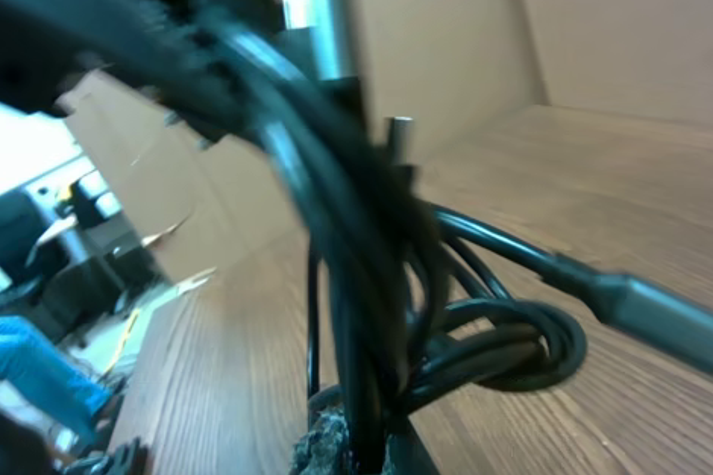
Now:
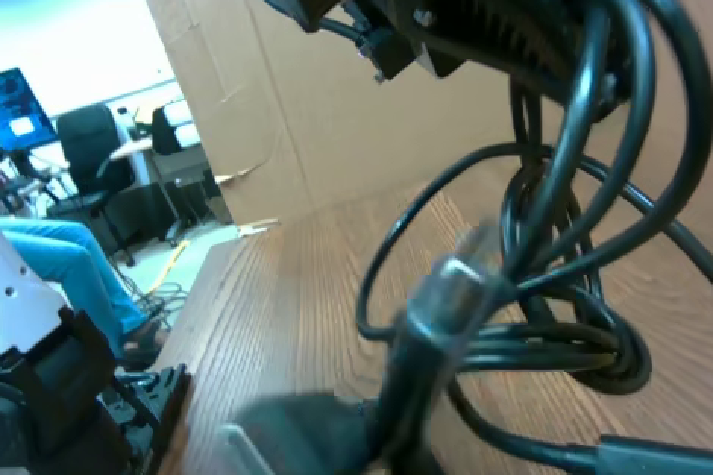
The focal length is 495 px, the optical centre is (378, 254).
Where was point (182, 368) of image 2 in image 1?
[137, 441]
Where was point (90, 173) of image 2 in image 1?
[19, 262]
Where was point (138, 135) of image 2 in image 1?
[65, 213]
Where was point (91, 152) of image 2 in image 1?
[17, 240]
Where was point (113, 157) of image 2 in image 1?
[41, 240]
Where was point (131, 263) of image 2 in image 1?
[83, 344]
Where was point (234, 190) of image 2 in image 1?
[164, 249]
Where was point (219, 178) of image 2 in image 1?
[147, 240]
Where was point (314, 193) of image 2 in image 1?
[247, 235]
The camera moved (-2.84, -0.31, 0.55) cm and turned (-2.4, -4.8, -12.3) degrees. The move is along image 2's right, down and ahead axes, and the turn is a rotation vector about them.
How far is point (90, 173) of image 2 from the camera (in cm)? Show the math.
In image 1: (19, 262)
Lens distortion: small
Corrected for the turn = (19, 262) rotated by (2.4, 4.8, 12.3) degrees = (86, 173)
Parallax in x = 86 − 90 = -4 px, too small to triangulate
Estimated depth ≈ 323.8 cm
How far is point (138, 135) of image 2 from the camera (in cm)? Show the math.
In image 1: (65, 213)
Lens distortion: small
Corrected for the turn = (65, 213) rotated by (2.4, 4.8, 12.3) degrees = (135, 136)
Parallax in x = 135 − 138 = -3 px, too small to triangulate
Estimated depth ≈ 334.4 cm
